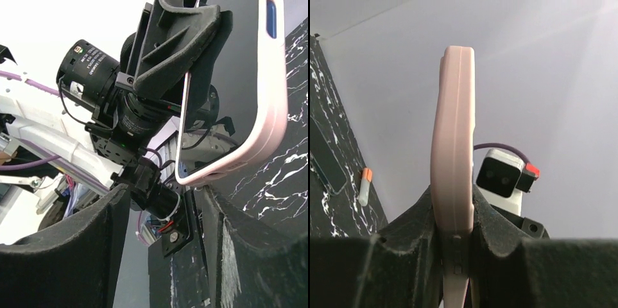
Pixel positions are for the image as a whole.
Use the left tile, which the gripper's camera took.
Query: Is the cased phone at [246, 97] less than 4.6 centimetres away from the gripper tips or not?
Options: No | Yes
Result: No
